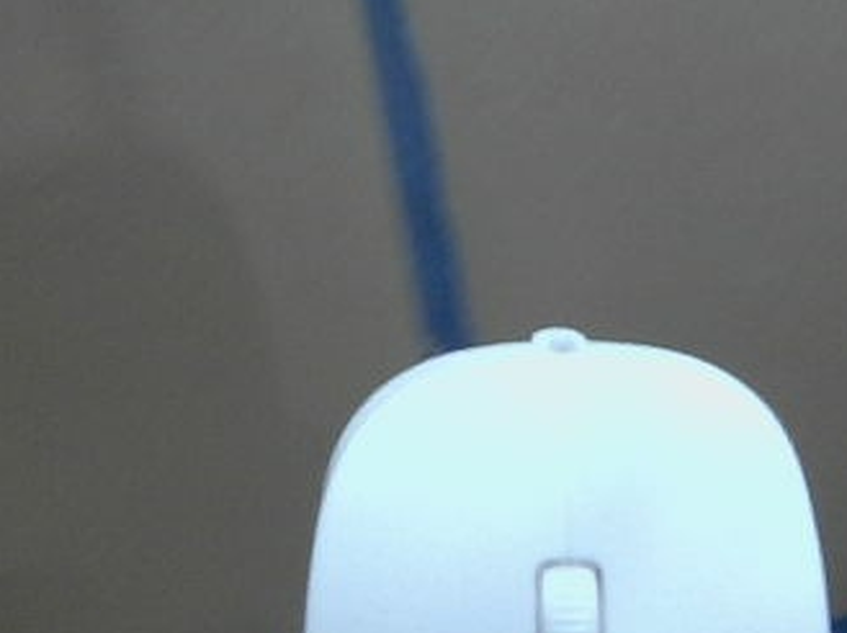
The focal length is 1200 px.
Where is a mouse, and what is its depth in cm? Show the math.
Pixel: (565, 549)
Edges: (315, 540), (817, 540)
Apparent size = 817 − 315 = 502 px
Actual size ≈ 5.2 cm
Depth = focal length × actual size ÷ apparent size = 1200 × 5.2 ÷ 502 = 12.4 cm
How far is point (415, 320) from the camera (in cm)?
23.4
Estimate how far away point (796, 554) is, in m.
0.12
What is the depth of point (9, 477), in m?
0.21
